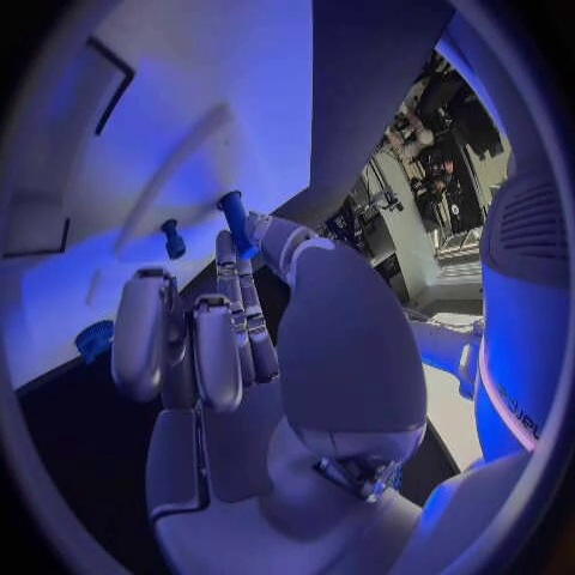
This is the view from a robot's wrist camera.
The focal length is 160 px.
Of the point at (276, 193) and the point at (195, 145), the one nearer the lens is the point at (195, 145).
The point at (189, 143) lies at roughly 0.060 m from the camera.
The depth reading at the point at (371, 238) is 1.346 m.
